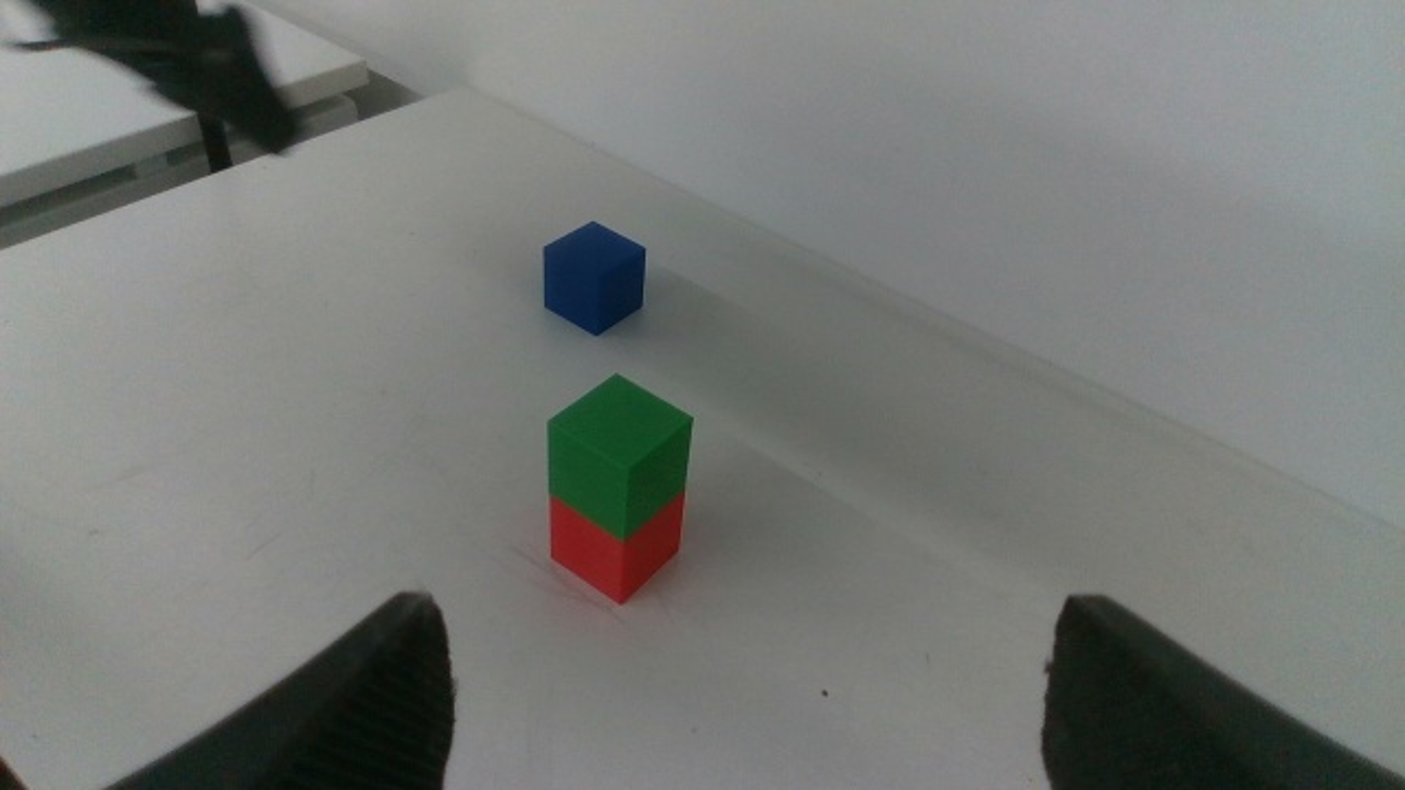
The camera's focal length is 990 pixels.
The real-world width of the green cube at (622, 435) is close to seven centimetres.
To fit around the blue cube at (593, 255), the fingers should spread seven centimetres.
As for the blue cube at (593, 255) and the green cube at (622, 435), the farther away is the blue cube.
